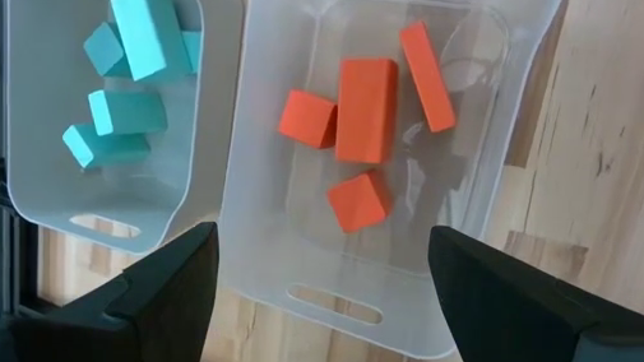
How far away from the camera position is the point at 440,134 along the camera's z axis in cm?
26.8

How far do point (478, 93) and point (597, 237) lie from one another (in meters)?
0.110

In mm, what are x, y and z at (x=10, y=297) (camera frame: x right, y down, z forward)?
(-316, 119, 401)

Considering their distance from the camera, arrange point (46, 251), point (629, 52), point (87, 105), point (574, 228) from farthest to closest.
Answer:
point (46, 251), point (87, 105), point (574, 228), point (629, 52)

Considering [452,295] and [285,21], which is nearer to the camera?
[452,295]

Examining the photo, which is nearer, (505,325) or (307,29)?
(505,325)

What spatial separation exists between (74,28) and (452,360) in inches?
14.46

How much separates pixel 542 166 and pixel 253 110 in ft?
0.578

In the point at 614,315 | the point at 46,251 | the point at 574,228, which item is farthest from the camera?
the point at 46,251

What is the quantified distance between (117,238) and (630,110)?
0.321 metres

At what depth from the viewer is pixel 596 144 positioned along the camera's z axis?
0.799 ft

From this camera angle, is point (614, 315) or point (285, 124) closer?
point (614, 315)

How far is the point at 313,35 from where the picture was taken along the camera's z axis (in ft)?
0.926

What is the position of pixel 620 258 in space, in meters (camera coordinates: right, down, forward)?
(0.174, 0.045, 0.249)

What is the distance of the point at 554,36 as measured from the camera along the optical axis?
241 mm

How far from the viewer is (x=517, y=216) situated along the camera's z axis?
0.861 ft

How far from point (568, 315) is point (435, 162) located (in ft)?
0.699

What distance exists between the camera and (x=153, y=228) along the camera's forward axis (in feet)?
0.965

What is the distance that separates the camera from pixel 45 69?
0.289 metres

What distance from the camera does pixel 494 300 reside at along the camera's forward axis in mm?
80

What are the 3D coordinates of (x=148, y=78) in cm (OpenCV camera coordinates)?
(-12.1, -7.1, 27.9)

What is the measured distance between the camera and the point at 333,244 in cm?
30.2

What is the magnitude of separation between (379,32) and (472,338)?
0.731 feet
